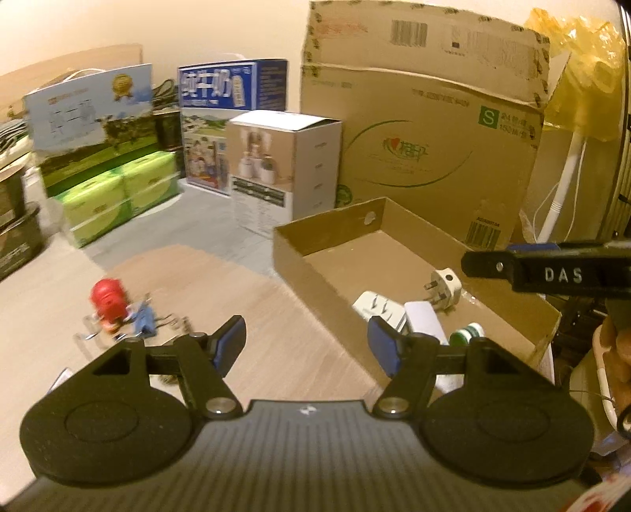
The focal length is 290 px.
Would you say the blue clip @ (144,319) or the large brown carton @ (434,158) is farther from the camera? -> large brown carton
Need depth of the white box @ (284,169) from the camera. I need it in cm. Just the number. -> 38.7
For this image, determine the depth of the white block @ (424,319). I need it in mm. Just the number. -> 311
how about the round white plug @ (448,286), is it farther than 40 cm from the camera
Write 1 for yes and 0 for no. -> 0
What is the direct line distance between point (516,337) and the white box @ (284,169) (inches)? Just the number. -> 15.4
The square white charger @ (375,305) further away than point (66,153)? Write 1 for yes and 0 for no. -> 0
